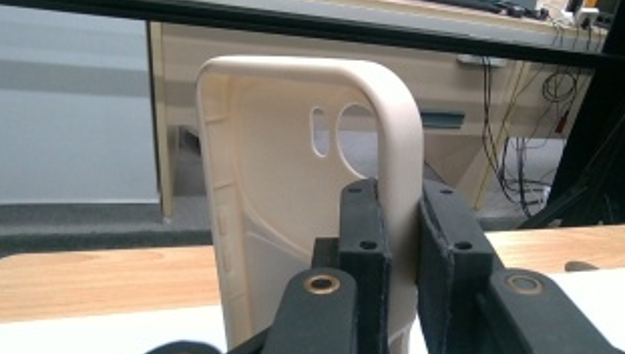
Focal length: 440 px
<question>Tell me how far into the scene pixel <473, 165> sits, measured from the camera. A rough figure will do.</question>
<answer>1.74 m.</answer>
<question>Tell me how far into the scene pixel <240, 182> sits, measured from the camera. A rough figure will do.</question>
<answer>0.16 m.</answer>
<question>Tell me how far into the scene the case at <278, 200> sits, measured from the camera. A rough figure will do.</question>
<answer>0.15 m.</answer>
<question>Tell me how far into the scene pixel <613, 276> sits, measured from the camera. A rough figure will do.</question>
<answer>0.40 m.</answer>
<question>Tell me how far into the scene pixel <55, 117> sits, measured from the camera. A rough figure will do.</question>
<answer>1.24 m.</answer>
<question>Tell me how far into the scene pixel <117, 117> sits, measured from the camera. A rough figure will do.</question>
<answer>1.27 m.</answer>
